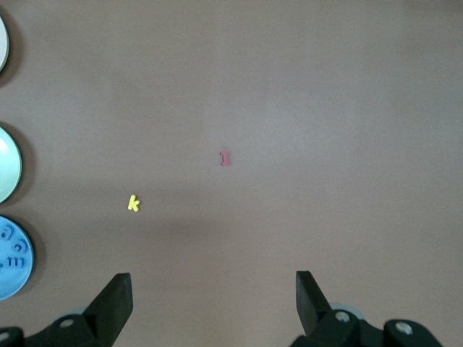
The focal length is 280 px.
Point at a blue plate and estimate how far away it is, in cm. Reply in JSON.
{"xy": [17, 252], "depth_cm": 62.8}
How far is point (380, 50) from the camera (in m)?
0.602
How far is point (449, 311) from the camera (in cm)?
64.8
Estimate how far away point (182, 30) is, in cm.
60.0
